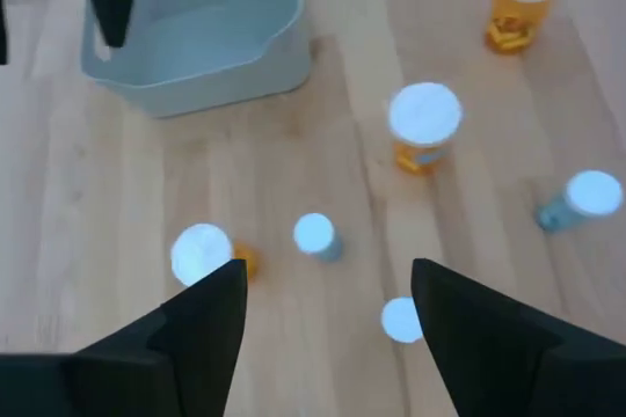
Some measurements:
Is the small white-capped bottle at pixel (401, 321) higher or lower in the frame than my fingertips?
Lower

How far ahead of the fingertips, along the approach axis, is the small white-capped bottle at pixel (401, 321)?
About 0.089 meters

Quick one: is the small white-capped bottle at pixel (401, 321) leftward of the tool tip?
No

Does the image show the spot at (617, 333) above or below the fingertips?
Below

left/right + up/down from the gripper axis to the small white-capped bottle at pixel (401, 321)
Right 0.051 meters / down 0.081 meters

